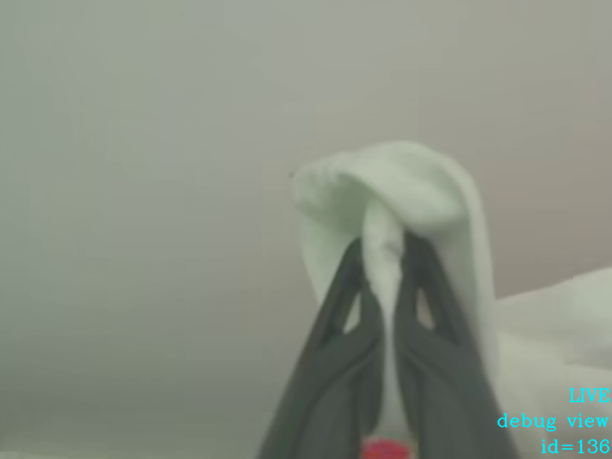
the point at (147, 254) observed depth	38 cm
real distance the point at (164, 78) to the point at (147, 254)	11 cm
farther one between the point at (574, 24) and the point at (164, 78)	The point at (164, 78)
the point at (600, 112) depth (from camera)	29 cm
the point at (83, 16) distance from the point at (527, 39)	22 cm
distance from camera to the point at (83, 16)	31 cm
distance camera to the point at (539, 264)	34 cm
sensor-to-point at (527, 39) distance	28 cm
